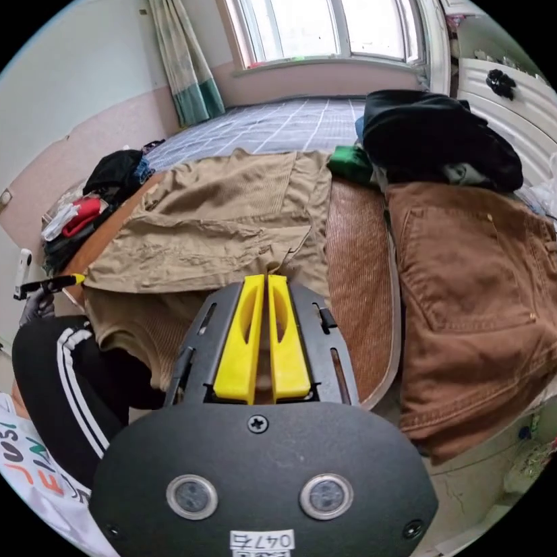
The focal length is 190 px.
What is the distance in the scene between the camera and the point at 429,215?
220 millimetres

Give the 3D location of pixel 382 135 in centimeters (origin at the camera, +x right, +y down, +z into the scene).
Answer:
(21.4, -29.0, 29.1)

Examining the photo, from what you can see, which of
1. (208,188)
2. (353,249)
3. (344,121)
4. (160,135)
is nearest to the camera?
(353,249)

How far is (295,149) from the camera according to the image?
0.733 metres

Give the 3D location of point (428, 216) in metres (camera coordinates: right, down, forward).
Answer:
(0.220, -0.090, 0.220)

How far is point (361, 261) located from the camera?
359mm

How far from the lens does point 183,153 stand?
1.038 metres

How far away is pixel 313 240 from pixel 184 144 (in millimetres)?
1566

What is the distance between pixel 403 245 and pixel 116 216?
1.109 m

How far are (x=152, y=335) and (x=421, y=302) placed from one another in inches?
17.85

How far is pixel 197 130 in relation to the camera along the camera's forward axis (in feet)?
4.972

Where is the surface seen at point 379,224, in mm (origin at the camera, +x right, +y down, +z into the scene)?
(239, -127, 402)

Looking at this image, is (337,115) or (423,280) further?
(337,115)

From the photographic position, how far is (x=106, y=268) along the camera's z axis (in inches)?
17.11

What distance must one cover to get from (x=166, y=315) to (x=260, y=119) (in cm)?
164.5

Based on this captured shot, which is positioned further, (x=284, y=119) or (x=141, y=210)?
(x=284, y=119)

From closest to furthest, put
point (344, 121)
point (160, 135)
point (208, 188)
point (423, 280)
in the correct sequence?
point (423, 280), point (208, 188), point (344, 121), point (160, 135)

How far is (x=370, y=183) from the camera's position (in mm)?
475

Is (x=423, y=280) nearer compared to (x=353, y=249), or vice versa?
(x=423, y=280)

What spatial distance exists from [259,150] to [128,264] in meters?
0.743

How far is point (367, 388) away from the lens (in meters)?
0.239

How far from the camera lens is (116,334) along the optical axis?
333mm

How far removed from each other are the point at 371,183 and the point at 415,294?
41.1cm
